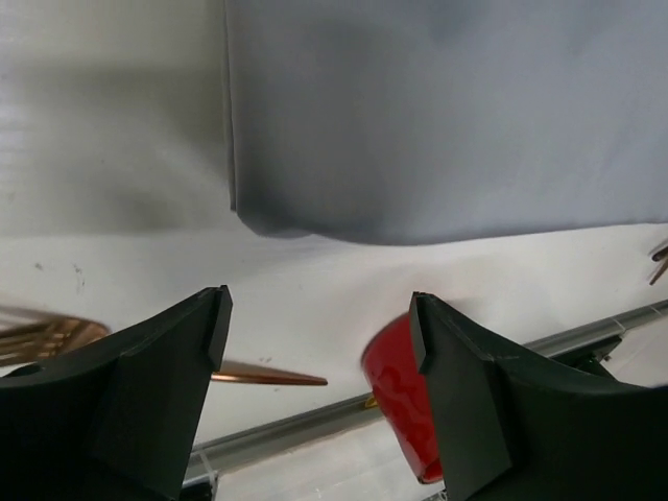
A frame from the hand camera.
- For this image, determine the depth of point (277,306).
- 213 mm
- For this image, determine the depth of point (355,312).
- 250 mm
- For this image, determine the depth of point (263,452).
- 322 mm
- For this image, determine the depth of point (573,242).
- 322 mm
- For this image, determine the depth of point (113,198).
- 137 mm
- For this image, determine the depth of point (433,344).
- 124 mm
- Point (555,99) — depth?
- 198 mm
